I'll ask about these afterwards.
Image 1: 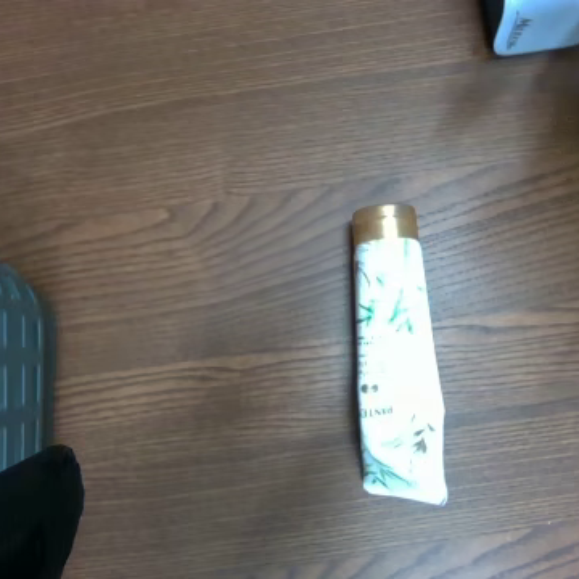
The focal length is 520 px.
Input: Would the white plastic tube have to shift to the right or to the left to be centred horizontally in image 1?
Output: left
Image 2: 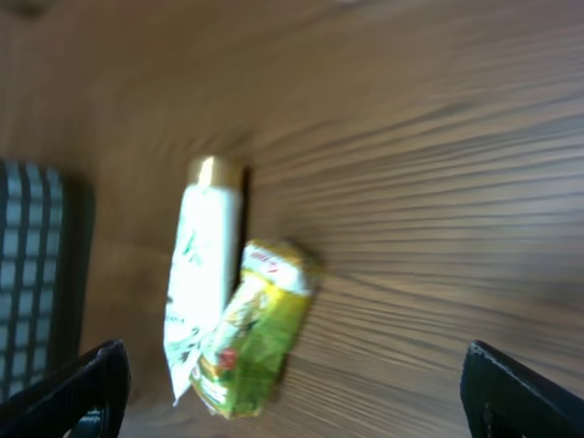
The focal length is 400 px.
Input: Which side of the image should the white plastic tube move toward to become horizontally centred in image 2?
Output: right
